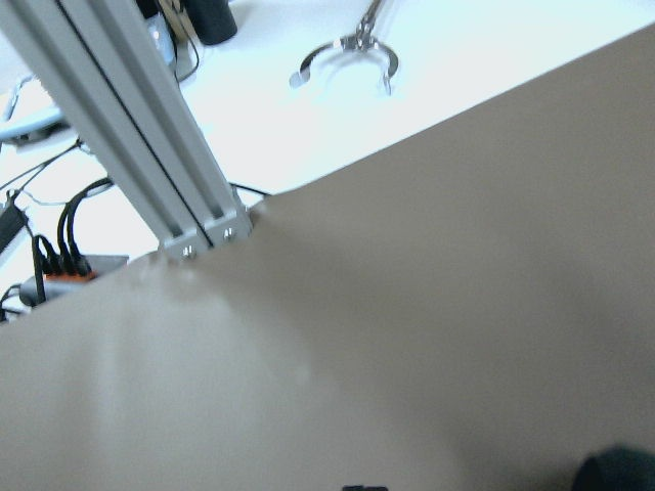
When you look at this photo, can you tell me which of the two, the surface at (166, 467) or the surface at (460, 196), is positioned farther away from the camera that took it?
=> surface at (460, 196)
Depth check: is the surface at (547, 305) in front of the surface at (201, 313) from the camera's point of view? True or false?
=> true
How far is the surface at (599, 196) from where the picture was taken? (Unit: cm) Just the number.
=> 31.6
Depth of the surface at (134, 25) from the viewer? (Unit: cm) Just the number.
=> 25.1
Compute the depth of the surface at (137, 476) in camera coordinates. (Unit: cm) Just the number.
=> 27.5
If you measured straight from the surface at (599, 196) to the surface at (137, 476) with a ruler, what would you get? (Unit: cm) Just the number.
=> 33.9
